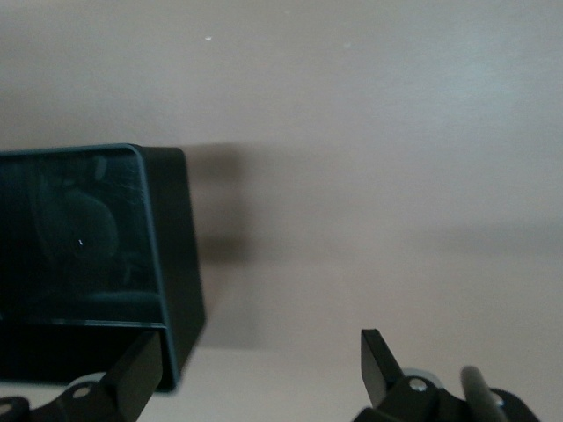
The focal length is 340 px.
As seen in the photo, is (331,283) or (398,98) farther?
(331,283)

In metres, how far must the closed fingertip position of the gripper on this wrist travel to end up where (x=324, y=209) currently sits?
0.212

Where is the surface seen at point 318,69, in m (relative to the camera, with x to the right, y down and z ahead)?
(0.033, -0.137, 0.327)

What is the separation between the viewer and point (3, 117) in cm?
38.9

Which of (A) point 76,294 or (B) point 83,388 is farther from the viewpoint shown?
(A) point 76,294

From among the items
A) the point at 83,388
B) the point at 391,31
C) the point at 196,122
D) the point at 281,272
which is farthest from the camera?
the point at 281,272

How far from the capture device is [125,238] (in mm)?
363

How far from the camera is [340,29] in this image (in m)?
0.315

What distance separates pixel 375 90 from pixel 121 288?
34.1 centimetres

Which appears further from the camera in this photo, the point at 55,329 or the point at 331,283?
the point at 55,329

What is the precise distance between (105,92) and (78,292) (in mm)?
231

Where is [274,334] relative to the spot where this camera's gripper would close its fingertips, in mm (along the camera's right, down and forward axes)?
(0, 86, 242)

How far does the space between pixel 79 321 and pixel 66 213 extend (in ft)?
0.440

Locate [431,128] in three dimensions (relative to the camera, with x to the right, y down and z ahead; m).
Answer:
(0.141, -0.080, 0.324)

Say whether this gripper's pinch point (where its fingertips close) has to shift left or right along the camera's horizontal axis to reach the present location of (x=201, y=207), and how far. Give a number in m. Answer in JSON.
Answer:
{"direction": "left", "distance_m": 0.080}

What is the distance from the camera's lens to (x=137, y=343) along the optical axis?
0.136 meters

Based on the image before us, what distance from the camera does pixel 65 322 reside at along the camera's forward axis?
40.8cm

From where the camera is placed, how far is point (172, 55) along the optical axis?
1.129ft

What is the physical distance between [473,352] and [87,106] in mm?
504

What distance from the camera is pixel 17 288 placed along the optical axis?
410 mm

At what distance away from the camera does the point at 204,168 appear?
36.7 centimetres

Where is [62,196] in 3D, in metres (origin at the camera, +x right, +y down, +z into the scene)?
(-0.237, -0.017, 0.362)

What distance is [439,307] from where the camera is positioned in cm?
36.6

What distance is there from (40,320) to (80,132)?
0.236 meters

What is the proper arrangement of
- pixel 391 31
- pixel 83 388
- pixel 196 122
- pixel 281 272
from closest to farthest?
pixel 83 388 → pixel 391 31 → pixel 196 122 → pixel 281 272

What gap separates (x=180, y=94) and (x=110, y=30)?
96mm

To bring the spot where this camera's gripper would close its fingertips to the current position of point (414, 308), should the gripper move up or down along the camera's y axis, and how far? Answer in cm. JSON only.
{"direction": "down", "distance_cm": 4.5}
